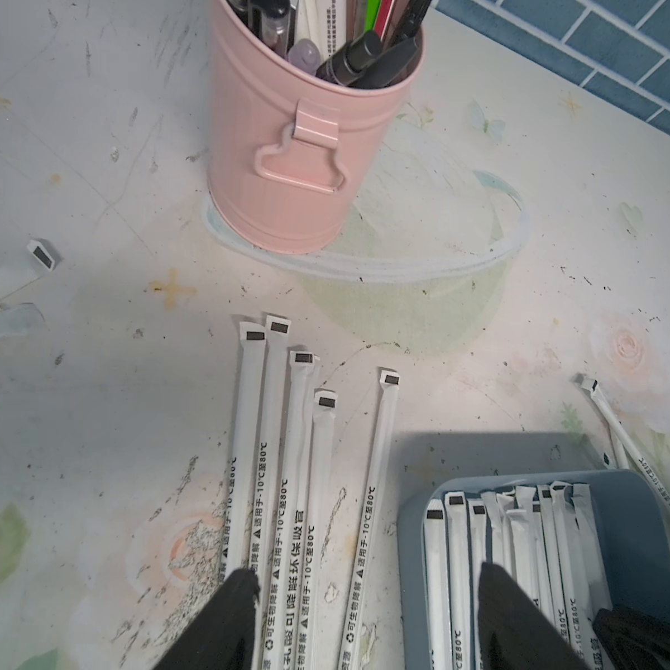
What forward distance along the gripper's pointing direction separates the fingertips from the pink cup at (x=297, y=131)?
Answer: ~11.3 centimeters.
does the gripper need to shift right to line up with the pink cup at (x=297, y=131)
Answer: No.
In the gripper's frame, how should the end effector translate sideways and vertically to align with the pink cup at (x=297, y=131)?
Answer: Left by 2.8 centimeters / up by 9.6 centimeters.
